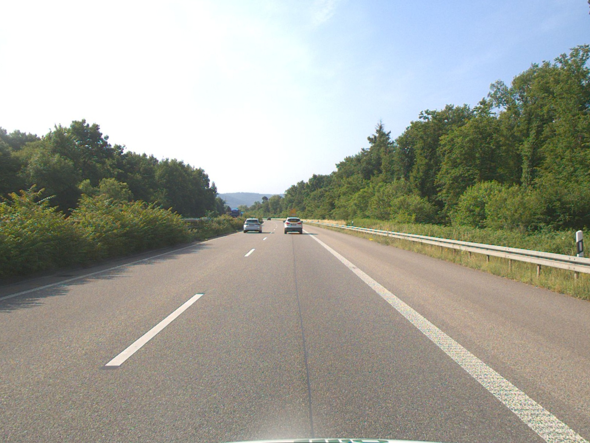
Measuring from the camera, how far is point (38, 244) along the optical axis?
1479cm

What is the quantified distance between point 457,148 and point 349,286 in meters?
57.3

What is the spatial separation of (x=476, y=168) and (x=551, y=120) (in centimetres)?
920

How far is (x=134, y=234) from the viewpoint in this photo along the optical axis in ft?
77.7

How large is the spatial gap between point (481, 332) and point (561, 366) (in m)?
1.94

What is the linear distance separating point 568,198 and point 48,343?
38449mm

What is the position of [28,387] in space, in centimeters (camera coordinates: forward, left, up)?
(545, 241, -142)

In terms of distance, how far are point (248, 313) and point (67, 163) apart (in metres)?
76.6

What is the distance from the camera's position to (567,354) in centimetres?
678

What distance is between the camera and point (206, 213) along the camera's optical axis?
5297 centimetres

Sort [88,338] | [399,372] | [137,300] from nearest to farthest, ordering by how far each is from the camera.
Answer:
[399,372]
[88,338]
[137,300]

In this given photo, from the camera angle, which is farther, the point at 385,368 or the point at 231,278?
the point at 231,278

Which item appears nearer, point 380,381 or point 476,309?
point 380,381

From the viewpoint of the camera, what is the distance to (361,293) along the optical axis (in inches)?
485

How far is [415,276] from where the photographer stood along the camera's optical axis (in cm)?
1609

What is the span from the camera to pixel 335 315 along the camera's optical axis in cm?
948

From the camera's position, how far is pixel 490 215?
40895mm

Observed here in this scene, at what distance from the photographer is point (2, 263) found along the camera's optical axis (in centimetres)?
1314

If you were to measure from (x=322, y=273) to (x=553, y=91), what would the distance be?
45339 mm

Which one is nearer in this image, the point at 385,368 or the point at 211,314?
the point at 385,368

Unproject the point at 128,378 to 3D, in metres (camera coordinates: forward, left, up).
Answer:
(5.74, 1.59, -1.42)

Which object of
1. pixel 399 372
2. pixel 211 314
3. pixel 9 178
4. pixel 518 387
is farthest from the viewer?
pixel 9 178

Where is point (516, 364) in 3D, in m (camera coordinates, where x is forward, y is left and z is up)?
(6.37, -2.38, -1.47)
